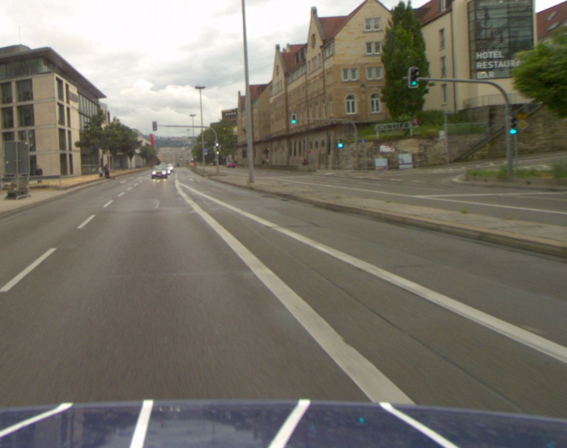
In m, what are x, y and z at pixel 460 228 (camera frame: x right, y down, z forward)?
(3.30, 0.01, 10.79)

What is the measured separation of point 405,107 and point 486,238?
147 feet

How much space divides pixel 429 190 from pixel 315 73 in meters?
43.9

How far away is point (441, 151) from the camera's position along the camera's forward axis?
4800cm

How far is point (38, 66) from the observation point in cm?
5883

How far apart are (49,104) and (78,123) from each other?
491 inches

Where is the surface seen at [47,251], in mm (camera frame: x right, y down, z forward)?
(-4585, 617, 8274)

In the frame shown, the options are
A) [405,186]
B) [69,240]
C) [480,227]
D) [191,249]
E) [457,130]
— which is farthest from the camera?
[457,130]

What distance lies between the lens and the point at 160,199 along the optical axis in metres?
20.4

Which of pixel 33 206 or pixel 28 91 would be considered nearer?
pixel 33 206

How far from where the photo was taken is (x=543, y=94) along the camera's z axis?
78.6 ft

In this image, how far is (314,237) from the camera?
10.4 m

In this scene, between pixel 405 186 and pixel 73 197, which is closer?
pixel 73 197

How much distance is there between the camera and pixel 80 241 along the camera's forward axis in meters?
9.56

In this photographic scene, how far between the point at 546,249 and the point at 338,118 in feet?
169

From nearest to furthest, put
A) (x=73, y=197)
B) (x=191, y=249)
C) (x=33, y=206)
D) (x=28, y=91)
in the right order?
(x=191, y=249)
(x=33, y=206)
(x=73, y=197)
(x=28, y=91)

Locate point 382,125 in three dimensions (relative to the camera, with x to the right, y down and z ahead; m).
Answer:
(8.92, -9.85, 49.37)

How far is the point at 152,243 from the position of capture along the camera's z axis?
9.37m

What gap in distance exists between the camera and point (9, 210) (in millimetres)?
14937

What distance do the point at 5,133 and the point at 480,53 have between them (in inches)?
2347

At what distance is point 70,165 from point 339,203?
191 ft

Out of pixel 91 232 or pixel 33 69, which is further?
pixel 33 69

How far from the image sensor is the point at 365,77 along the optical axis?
5853 cm
